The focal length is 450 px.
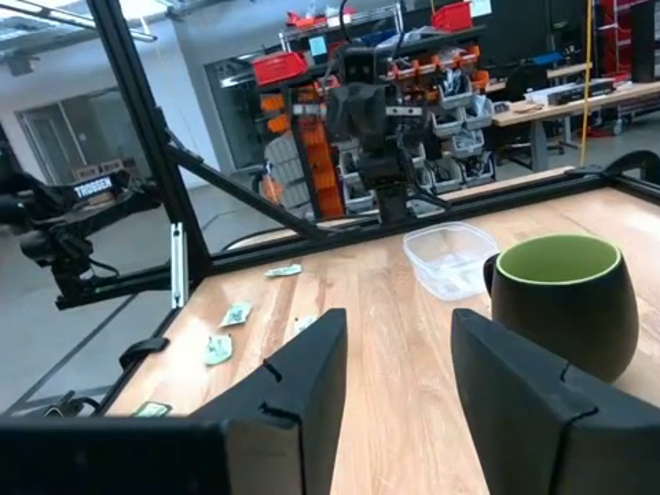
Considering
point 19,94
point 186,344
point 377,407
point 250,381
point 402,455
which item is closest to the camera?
point 250,381

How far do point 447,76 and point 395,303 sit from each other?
204.9 centimetres

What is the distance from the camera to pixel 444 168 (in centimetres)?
250.1

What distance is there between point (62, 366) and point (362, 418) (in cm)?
277.8

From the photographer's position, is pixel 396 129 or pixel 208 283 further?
pixel 208 283

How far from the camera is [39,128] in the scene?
511.3cm

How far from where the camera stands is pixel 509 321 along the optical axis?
0.313m

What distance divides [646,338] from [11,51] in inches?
243.16

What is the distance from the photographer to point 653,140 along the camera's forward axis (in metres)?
3.459

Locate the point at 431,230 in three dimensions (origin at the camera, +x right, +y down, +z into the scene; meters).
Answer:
(0.162, -0.027, 0.702)

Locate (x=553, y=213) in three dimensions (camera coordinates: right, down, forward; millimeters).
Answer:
(346, -52, 666)

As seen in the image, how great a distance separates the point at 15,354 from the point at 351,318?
329.3 cm

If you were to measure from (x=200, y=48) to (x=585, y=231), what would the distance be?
206.89 inches

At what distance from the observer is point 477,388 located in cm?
8.3

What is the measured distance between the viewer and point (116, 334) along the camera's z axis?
9.499 ft

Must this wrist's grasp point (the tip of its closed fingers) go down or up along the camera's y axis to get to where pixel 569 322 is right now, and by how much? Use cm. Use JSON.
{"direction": "down", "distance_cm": 3.0}

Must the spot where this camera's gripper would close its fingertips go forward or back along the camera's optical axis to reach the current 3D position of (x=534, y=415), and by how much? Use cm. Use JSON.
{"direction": "back", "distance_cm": 4.6}

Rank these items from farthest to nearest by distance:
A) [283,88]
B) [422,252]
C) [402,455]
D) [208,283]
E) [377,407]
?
1. [283,88]
2. [208,283]
3. [422,252]
4. [377,407]
5. [402,455]

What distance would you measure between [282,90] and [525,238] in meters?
2.373

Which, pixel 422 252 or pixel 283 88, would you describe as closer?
pixel 422 252

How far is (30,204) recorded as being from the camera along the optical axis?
734mm

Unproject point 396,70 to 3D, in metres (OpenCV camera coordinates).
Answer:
(0.350, -0.919, 2.288)

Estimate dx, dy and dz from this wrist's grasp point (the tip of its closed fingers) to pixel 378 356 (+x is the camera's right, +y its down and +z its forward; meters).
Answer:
(0.032, 0.089, 0.327)

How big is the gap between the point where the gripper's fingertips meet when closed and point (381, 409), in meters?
0.282

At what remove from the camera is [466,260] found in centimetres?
57.7

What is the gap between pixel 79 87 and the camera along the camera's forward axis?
5.035m

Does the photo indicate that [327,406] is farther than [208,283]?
No
